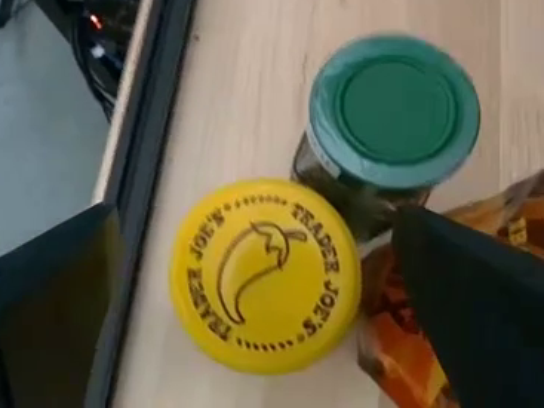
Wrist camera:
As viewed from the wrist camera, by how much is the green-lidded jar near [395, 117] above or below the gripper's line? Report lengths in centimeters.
Up by 1.9 centimetres
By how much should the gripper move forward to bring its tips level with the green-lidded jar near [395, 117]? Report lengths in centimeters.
2.5 centimetres
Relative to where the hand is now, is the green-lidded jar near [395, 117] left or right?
Right
